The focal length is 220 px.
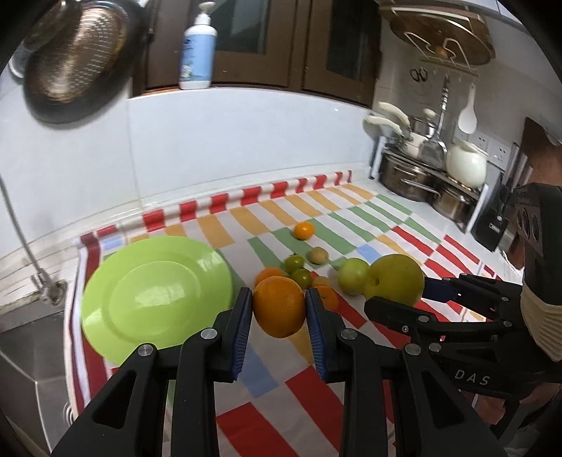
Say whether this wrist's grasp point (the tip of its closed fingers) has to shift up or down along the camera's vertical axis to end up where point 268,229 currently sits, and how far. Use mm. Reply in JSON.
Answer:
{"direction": "up", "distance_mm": 53}

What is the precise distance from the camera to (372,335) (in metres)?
0.23

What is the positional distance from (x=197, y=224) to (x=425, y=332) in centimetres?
39.1

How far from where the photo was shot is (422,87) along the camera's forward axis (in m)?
0.49

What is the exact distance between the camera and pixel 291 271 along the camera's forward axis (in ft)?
0.98

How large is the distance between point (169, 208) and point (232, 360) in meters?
0.36

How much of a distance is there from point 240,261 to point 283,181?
0.25 meters

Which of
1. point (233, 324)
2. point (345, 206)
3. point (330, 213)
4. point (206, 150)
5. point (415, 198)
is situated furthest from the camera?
point (415, 198)

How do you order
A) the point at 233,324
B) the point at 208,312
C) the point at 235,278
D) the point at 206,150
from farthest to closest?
1. the point at 206,150
2. the point at 235,278
3. the point at 208,312
4. the point at 233,324

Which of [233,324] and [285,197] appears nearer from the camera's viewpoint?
[233,324]

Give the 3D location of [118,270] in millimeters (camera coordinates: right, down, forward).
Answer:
(-242, 48, 258)

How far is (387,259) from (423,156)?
60.0 cm

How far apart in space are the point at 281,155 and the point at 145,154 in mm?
300

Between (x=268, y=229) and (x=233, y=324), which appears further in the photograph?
(x=268, y=229)

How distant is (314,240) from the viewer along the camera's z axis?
1.260ft

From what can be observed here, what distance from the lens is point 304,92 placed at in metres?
0.48

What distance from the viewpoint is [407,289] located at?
13.0 centimetres

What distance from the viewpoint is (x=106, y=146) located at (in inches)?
9.69

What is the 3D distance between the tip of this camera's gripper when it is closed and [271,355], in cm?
11.9

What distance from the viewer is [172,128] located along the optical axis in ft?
1.00

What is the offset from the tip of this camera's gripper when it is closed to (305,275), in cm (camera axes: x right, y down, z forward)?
(3.6, 1.3, 15.0)

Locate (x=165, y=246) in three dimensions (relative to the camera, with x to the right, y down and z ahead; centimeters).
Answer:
(-17.9, 1.3, 30.9)

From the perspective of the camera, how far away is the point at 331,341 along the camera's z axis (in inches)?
2.98

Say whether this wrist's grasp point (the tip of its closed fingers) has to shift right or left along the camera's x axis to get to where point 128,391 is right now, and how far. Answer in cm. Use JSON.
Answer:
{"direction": "left", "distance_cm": 4.9}

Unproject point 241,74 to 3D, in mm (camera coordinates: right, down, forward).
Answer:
(-82, -363, 370)

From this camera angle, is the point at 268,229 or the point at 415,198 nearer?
the point at 268,229

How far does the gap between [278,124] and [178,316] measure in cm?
41.4
